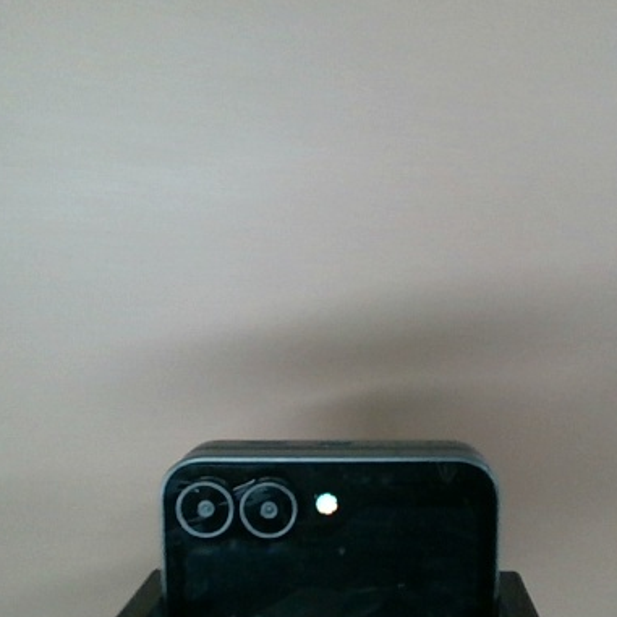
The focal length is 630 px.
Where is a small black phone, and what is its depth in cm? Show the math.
Pixel: (331, 567)
Endpoints: (165, 590), (496, 590)
Span in the image = 496 − 165 = 331 px
Physical span ≈ 7.1 cm
Depth = focal length × physical span ÷ span in the image = 630 × 7.1 ÷ 331 = 13.5 cm
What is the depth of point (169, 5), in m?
0.238
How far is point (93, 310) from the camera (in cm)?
25.4
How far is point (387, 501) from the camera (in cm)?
13.3
